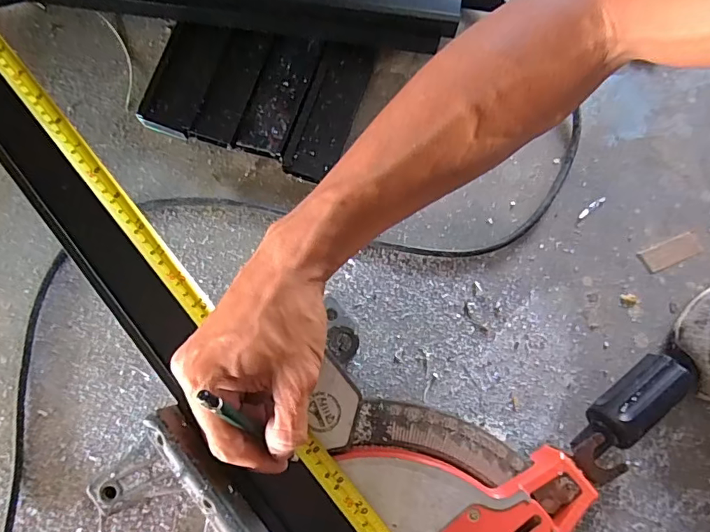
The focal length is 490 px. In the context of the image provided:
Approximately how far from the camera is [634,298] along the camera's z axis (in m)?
0.448

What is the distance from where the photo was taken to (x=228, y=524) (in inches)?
10.61

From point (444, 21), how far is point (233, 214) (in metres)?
0.251

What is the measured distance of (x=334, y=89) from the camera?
0.470 m

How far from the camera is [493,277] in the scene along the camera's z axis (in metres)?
0.450

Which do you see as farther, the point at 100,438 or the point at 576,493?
the point at 100,438

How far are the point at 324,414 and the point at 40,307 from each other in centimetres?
27.6

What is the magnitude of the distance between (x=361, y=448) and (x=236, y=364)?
144mm

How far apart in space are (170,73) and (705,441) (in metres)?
0.581

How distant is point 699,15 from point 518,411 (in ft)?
0.993

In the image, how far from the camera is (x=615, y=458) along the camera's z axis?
41.7 centimetres

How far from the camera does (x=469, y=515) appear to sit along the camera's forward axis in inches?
13.19

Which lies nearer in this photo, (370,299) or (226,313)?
(226,313)

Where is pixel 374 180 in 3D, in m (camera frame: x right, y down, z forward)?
(0.011, -0.048, 0.284)

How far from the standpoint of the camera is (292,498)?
315 mm

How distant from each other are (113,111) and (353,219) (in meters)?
0.315

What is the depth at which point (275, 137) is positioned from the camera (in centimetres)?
45.0

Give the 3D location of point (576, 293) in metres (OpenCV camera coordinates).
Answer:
(0.200, 0.026, 0.449)

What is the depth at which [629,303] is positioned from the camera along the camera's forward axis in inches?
17.59

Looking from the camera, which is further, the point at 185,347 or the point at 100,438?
the point at 100,438

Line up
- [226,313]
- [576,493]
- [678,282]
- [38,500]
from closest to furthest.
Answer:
[226,313] < [576,493] < [38,500] < [678,282]

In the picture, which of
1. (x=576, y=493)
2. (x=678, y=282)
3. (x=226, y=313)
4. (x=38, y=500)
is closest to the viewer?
(x=226, y=313)

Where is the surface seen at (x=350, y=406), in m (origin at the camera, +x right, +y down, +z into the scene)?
(-0.003, 0.102, 0.349)
